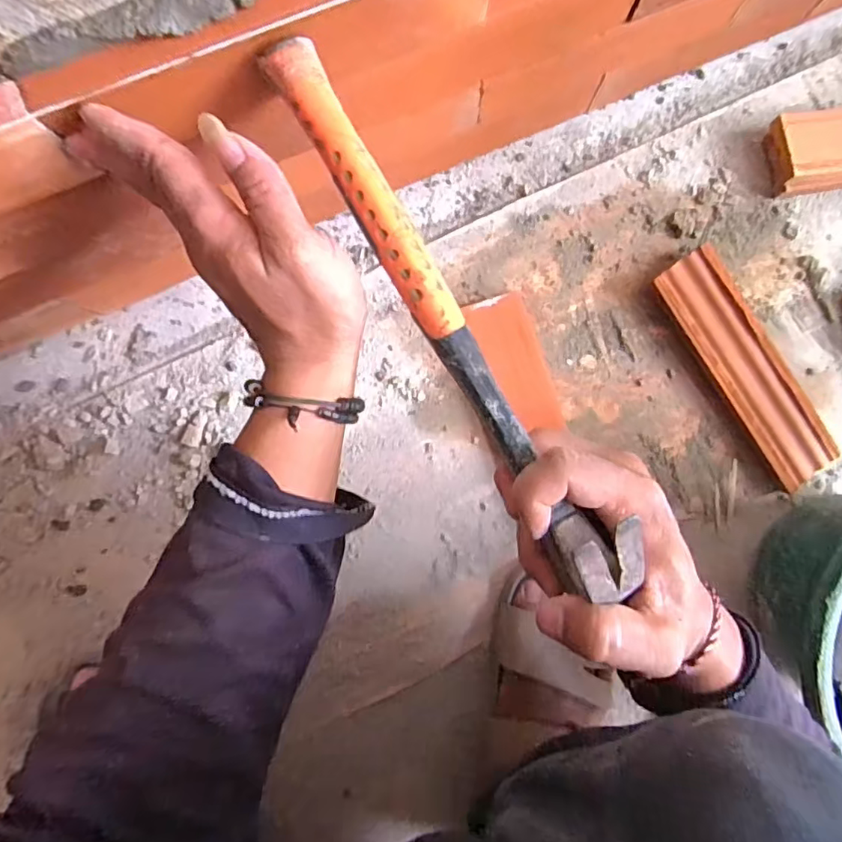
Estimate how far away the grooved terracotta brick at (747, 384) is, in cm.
50.6
